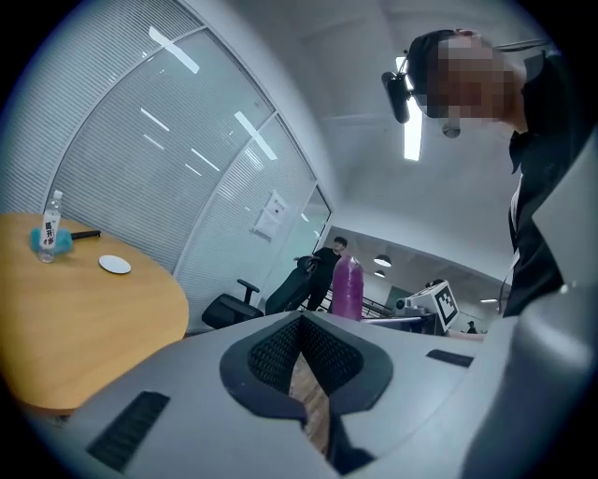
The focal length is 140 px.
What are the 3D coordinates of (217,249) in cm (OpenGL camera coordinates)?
(-72.4, -8.9, -114.0)

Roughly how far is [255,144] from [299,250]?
5.116 ft

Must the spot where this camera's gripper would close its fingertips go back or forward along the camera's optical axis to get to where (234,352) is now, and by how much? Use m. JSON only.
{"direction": "back", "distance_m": 0.055}

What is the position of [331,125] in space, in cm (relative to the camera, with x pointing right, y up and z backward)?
(50.7, 181.3, -187.1)

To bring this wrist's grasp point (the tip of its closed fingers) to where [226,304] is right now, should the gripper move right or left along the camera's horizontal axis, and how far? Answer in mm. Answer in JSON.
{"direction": "left", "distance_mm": 442}

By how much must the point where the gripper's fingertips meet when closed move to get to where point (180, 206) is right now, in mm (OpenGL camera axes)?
(-855, 289, -711)

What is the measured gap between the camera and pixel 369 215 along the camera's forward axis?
2447 mm

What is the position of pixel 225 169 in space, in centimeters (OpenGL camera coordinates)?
(-59.9, 56.5, -100.3)

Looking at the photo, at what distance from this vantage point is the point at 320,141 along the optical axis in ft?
5.992

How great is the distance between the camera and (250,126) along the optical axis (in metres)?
1.025

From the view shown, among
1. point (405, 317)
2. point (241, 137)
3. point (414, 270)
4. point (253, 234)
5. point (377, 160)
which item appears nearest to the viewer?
point (405, 317)

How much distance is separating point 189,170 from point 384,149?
270.6 centimetres

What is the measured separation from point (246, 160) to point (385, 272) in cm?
590.1

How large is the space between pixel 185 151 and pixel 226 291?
1294 millimetres

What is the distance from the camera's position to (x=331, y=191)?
8.064ft

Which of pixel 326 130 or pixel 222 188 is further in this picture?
pixel 326 130

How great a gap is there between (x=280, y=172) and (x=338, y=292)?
152.1cm

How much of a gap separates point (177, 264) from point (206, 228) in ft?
1.185

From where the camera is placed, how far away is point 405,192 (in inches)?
88.94

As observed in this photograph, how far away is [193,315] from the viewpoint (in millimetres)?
1060

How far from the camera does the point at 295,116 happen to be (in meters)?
1.364

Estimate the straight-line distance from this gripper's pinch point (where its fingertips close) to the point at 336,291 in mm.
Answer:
111

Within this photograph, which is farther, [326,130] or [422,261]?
[422,261]

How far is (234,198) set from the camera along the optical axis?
1.142 metres

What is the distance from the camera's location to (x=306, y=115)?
148.4cm

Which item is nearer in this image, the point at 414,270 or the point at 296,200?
the point at 296,200

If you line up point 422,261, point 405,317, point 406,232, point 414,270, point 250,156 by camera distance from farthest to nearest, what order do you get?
1. point 414,270
2. point 422,261
3. point 406,232
4. point 250,156
5. point 405,317
